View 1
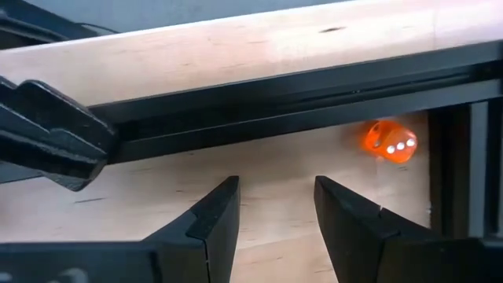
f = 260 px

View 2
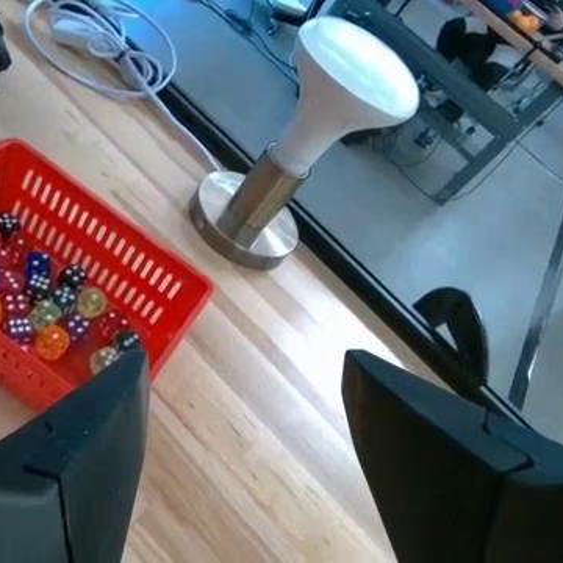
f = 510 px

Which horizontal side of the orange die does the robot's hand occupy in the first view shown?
left
